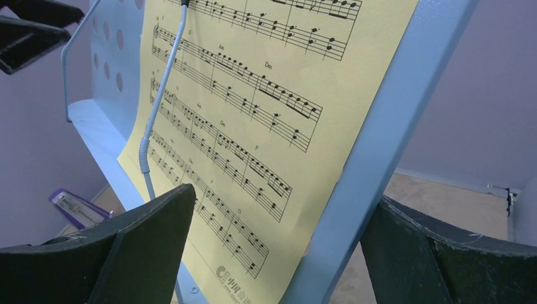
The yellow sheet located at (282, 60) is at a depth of 5.2 inches.
